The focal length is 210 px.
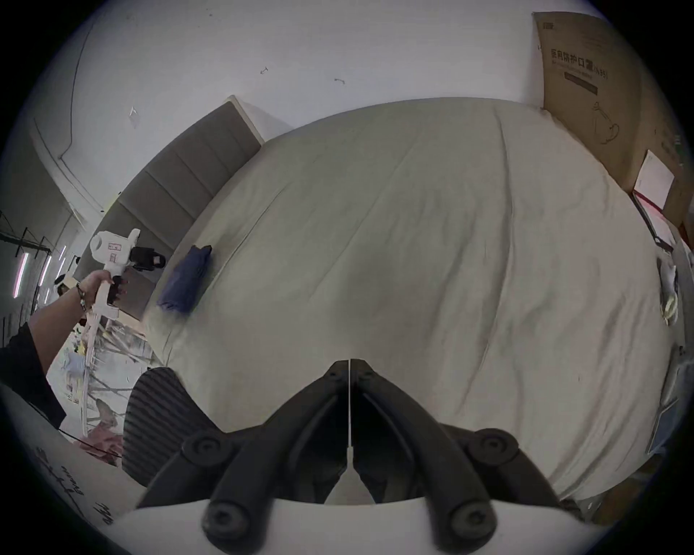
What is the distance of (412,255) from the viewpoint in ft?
0.841

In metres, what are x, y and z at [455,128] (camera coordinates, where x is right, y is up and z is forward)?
(0.285, 0.392, 0.397)

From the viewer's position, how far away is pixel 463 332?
18.7cm

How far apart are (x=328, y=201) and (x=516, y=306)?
0.355 m

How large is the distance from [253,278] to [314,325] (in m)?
0.165

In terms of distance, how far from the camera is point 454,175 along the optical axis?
306 mm

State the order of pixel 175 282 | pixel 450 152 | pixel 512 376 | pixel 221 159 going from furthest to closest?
1. pixel 221 159
2. pixel 175 282
3. pixel 450 152
4. pixel 512 376

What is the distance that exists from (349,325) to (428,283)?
0.107 meters

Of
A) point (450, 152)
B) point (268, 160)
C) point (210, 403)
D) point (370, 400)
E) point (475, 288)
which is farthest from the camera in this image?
point (268, 160)

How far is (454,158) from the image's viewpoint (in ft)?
1.083

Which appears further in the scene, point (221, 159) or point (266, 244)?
point (221, 159)

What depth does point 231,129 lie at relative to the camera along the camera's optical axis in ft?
2.584

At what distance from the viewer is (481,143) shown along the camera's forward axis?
33.4 cm

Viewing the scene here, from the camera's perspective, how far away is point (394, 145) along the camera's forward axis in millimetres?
423

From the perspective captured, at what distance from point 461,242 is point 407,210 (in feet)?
0.331

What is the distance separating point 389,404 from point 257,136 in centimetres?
137.1

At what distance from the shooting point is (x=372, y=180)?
1.218 feet

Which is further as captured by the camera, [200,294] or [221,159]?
[221,159]

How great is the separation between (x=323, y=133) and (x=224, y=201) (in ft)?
1.509

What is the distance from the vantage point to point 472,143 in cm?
34.1

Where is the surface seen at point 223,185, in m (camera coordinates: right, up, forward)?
(-0.588, 0.439, 0.804)

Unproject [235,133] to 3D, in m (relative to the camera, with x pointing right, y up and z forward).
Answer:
(-0.597, 0.776, 0.815)

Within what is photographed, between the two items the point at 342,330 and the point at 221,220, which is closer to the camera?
the point at 342,330
